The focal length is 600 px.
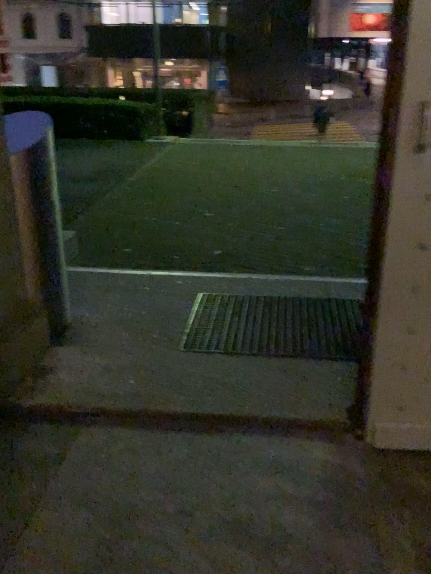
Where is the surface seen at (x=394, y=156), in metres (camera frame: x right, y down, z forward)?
(0.55, -0.40, 1.80)

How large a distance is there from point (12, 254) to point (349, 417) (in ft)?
4.74

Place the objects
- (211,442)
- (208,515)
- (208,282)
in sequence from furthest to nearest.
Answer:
1. (208,282)
2. (211,442)
3. (208,515)

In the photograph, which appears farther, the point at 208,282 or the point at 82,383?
the point at 208,282

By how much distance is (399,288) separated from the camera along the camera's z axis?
192 cm

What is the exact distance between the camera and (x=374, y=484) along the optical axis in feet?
6.47

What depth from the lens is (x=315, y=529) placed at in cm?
180

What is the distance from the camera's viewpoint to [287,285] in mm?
3585

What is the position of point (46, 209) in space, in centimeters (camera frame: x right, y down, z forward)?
(-76, -35, 269)

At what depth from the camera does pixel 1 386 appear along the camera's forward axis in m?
2.39

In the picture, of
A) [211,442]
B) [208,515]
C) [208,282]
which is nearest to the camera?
[208,515]

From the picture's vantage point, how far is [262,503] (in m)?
1.90

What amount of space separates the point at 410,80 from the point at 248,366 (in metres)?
1.42

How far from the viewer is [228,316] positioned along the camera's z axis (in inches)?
125

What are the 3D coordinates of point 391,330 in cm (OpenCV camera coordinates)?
(59, 14, 198)

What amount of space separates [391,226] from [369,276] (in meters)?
0.23

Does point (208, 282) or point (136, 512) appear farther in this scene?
point (208, 282)

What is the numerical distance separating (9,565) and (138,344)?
130 centimetres

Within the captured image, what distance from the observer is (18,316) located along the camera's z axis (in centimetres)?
248

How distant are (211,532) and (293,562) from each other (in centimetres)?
25

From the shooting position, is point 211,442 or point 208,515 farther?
point 211,442

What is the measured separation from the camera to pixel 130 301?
337cm

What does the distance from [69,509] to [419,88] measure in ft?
5.36
